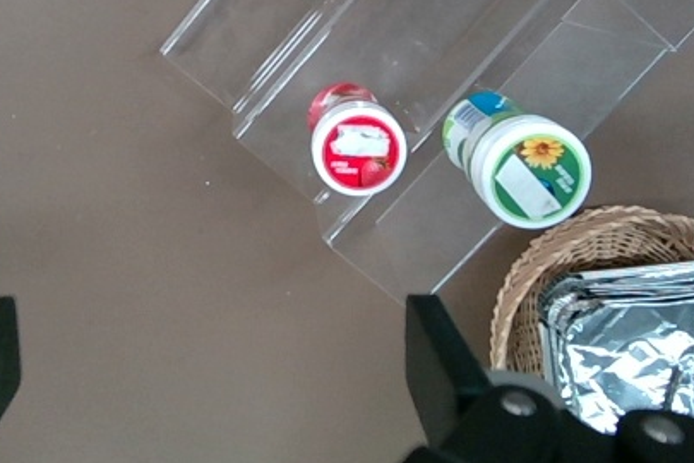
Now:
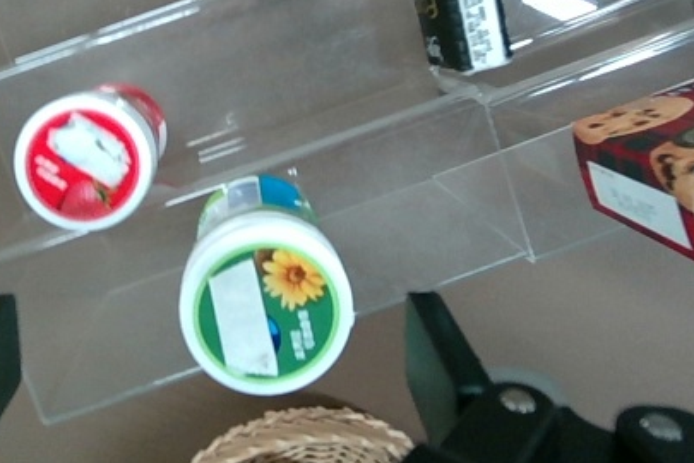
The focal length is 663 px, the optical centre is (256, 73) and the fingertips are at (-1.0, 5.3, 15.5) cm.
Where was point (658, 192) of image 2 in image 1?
out of view
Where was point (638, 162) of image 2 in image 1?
out of view
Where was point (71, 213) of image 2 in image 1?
[369, 184]
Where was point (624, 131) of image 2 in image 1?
out of view
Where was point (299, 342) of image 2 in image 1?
[564, 183]
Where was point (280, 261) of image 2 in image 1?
[530, 146]
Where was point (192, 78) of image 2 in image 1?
[371, 55]
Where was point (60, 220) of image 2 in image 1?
[365, 191]
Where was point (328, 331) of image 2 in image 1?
[577, 169]
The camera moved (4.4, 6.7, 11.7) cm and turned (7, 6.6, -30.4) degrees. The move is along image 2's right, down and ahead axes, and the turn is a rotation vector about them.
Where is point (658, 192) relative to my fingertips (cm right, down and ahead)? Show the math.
Match in image 1: out of view, so can't triangulate
Depth ≈ 23.0 cm
Right of the camera ≈ 14.1 cm
Down from the camera ≈ 4.2 cm
From the fingertips = (right, down, depth) - fingertips = (14.1, 4.2, 23.0) - (-1.0, 5.3, 15.5) = (15.1, -1.1, 7.5) cm
Between the fingers? no
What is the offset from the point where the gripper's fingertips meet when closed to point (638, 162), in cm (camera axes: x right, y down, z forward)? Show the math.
Match in image 1: out of view, so can't triangulate
Depth ≈ 23.7 cm
Right of the camera = (x - centre x) · depth / focal length = (638 - 256) · 23.7 / 663 = 13.7 cm
Down from the camera = (y - centre y) · depth / focal length = (162 - 73) · 23.7 / 663 = 3.2 cm
From the fingertips = (right, down, depth) - fingertips = (13.7, 3.2, 23.7) - (-1.0, 5.3, 15.5) = (14.7, -2.1, 8.2) cm
Between the fingers? no
